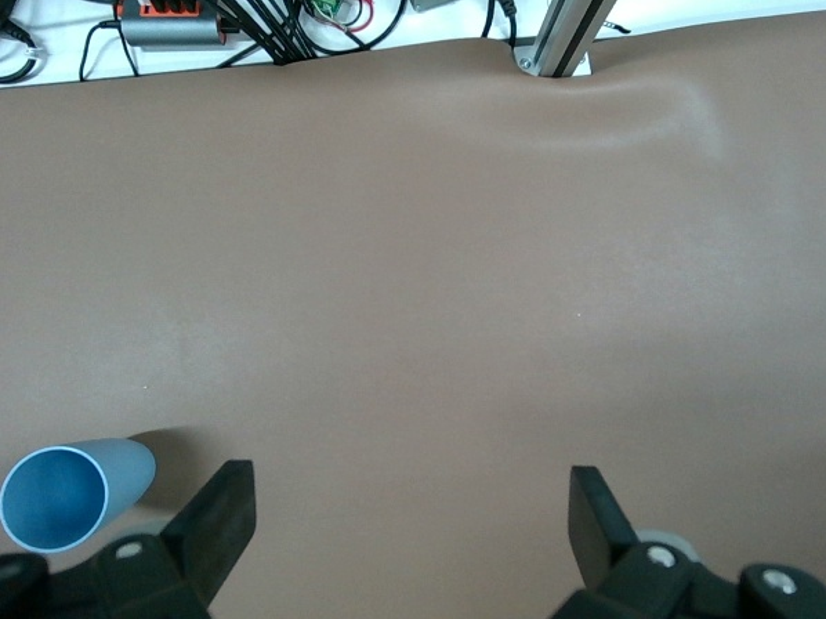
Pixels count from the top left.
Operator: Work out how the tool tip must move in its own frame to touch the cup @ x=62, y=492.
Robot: left 32.1 centimetres; down 13.5 centimetres; forward 28.2 centimetres
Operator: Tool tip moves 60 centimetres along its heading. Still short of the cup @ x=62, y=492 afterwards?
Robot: no
